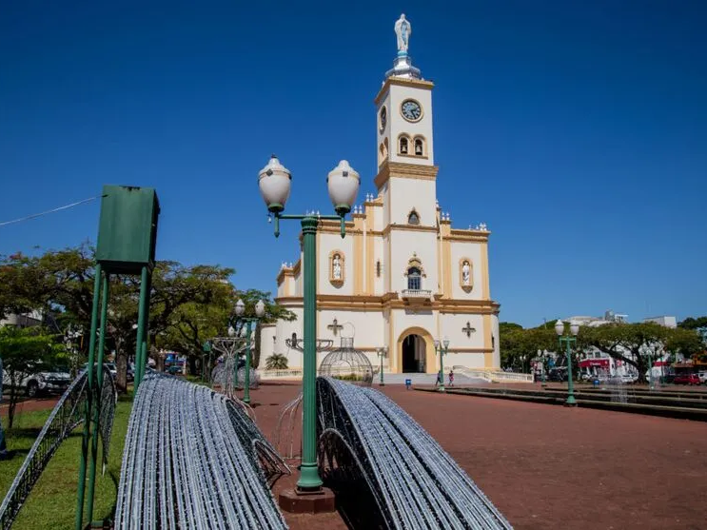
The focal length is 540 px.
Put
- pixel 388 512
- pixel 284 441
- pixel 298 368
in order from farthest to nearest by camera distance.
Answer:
pixel 298 368 → pixel 284 441 → pixel 388 512

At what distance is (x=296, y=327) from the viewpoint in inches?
1519

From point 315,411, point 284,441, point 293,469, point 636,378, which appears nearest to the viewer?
point 315,411

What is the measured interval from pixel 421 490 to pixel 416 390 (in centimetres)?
2500

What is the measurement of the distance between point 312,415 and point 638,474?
4.49m

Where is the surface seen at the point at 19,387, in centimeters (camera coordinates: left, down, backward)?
(571, 210, -915)

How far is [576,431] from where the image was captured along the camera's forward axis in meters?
11.2

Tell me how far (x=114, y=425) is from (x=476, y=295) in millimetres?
33602

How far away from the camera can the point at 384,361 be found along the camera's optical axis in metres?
38.1

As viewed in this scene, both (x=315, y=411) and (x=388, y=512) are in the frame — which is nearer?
(x=388, y=512)

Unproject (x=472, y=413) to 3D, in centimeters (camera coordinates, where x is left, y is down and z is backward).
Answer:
(-335, 418, -1519)

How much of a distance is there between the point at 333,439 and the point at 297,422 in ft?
24.1

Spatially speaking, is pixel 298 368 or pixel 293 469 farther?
pixel 298 368

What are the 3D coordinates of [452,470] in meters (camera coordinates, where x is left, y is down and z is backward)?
(-0.70, 1.45, -3.79)

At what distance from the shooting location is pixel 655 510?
5.25m

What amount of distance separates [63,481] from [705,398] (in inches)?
800

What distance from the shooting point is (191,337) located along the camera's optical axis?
36.6 m

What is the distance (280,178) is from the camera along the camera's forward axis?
5.74 metres

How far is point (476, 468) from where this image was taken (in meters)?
7.25

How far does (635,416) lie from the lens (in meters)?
14.4

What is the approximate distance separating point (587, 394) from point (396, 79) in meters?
27.3

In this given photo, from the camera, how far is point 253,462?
461 centimetres

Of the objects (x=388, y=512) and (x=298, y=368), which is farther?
(x=298, y=368)
